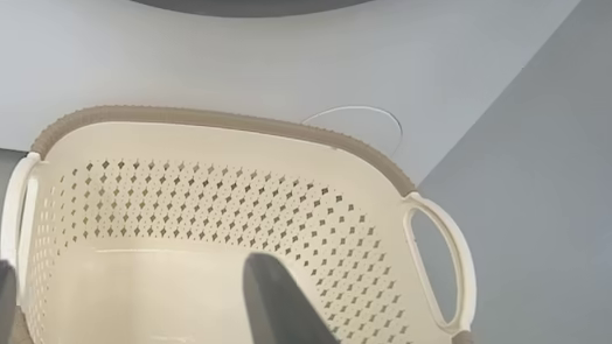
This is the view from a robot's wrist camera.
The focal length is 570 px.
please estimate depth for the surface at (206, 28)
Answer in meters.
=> It's roughly 0.393 meters from the lens.
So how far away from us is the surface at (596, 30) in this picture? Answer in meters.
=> Somewhere near 1.030 meters.
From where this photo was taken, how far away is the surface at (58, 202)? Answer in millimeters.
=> The depth is 379 millimeters.
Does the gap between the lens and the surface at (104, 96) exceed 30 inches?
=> Nope.
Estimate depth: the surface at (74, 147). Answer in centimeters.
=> I'd say 36.3 centimeters.
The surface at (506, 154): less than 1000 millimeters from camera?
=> Yep.
